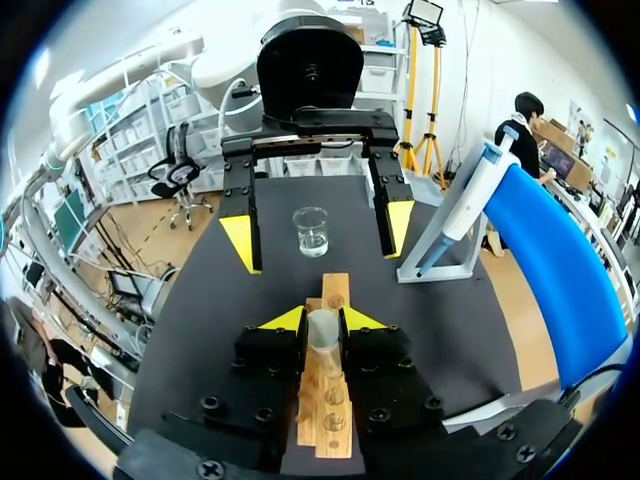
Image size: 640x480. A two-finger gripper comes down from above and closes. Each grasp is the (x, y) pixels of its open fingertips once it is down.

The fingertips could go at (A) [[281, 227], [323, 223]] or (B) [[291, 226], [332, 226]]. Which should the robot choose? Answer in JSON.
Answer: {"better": "B", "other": "finger_hits_object"}

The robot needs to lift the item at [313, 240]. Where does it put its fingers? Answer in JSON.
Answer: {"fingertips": [[290, 233], [333, 227]]}

